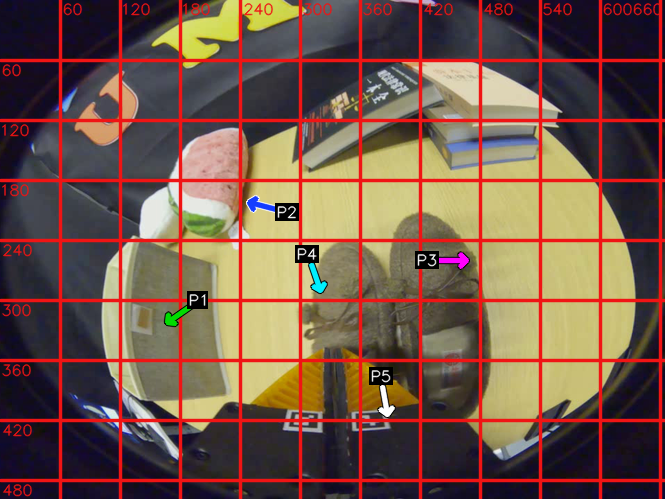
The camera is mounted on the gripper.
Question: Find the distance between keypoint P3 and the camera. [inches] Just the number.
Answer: 5.6

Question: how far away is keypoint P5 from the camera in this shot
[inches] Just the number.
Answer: 2.4

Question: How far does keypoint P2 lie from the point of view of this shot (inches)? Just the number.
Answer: 16.1

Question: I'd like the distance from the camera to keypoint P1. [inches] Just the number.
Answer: 8.9

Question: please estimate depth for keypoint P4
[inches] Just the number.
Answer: 9.2

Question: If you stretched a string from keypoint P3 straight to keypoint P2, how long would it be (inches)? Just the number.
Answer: 15.4

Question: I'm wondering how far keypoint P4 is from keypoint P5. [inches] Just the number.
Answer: 7.0

